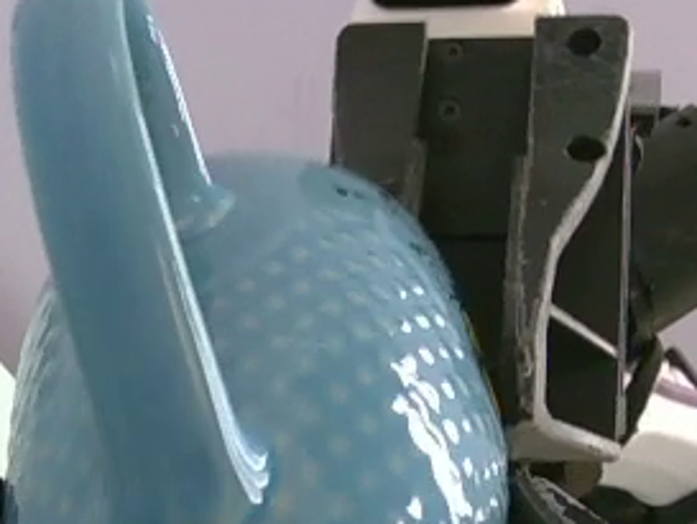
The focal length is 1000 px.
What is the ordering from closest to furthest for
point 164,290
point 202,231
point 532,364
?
point 164,290 → point 202,231 → point 532,364

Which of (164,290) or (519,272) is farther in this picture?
(519,272)

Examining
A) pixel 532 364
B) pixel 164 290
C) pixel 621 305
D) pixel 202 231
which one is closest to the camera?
pixel 164 290

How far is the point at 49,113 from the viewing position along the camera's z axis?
0.377 ft

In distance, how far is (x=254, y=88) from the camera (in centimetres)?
77.1

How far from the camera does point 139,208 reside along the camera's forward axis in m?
0.110

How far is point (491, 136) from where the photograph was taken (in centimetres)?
23.4

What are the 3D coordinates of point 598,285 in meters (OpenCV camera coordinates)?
(0.057, 0.006, 0.235)

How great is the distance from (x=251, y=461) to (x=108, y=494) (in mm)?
16

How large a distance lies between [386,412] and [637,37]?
28.38 inches

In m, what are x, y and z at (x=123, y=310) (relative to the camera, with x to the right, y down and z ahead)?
(-0.024, 0.005, 0.106)

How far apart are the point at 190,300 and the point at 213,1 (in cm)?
67.7

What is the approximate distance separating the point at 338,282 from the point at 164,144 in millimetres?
30

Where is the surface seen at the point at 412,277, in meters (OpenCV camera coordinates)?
(0.009, 0.003, 0.149)

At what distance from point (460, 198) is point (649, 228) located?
100 mm

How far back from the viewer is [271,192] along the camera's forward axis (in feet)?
0.497

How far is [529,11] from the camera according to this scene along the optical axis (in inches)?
10.62

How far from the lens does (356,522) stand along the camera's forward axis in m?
0.108

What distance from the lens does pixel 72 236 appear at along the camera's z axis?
0.109m

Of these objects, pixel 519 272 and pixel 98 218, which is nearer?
pixel 98 218

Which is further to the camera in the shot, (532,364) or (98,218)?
(532,364)

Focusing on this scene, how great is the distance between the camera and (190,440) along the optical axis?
4.08 inches
